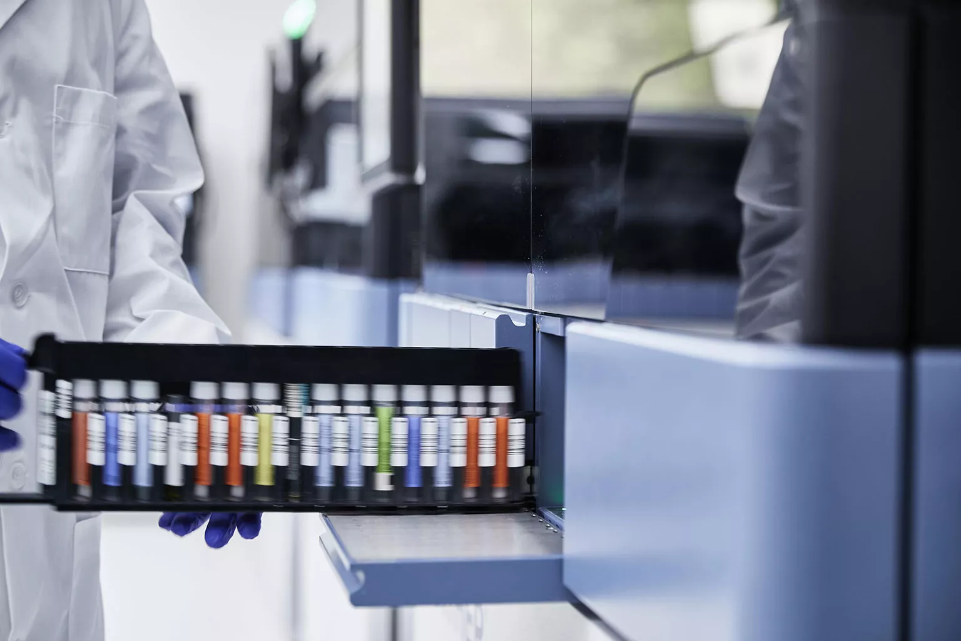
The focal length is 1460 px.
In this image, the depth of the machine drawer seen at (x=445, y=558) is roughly 3.7 feet.
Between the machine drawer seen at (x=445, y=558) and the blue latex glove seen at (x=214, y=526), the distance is 0.9 feet.
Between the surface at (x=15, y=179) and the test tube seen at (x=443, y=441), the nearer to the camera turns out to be the test tube seen at (x=443, y=441).
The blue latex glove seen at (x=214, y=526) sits 4.3 feet from the camera.
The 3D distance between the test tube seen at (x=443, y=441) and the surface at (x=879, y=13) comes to 1.7 feet.
